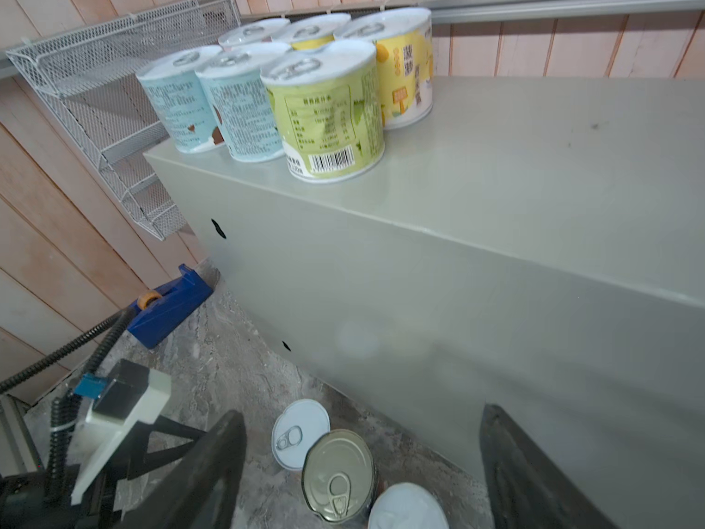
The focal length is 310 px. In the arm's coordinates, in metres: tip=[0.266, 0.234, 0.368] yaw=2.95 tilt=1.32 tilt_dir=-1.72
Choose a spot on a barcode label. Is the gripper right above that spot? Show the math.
Barcode label: at (334, 161)
Where the gripper would land: (358, 437)
Gap right in the image ~ -0.011 m
Gap up in the image ~ 0.149 m
Image right, in the arm's axes = (cos(yaw), sin(yaw)) = (cos(2.95), sin(2.95)) = (-0.982, 0.190)
Image up, in the arm's axes = (-sin(yaw), cos(yaw)) = (-0.190, -0.982)
Move = gap right * image right + gap up * image up = -0.011 * (-0.982, 0.190) + 0.149 * (-0.190, -0.982) = (-0.018, -0.148) m
Goal = tip + move = (0.266, 0.234) + (-0.018, -0.148) = (0.248, 0.086) m
Length of the move = sqrt((-0.018)**2 + (-0.148)**2) = 0.149 m
Lined up (within 0.02 m)? 0.149 >= 0.02, so no
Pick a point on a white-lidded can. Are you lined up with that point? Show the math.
White-lidded can: at (167, 78)
Where the gripper would land: (358, 437)
Gap right in the image ~ -0.138 m
Gap up in the image ~ 0.232 m
Image right, in the arm's axes = (cos(yaw), sin(yaw)) = (cos(2.95), sin(2.95)) = (-0.982, 0.190)
Image up, in the arm's axes = (-sin(yaw), cos(yaw)) = (-0.190, -0.982)
Move = gap right * image right + gap up * image up = -0.138 * (-0.982, 0.190) + 0.232 * (-0.190, -0.982) = (0.091, -0.254) m
Goal = tip + move = (0.266, 0.234) + (0.091, -0.254) = (0.357, -0.020) m
Length of the move = sqrt(0.091**2 + (-0.254)**2) = 0.270 m
Lined up (within 0.02 m)? 0.270 >= 0.02, so no
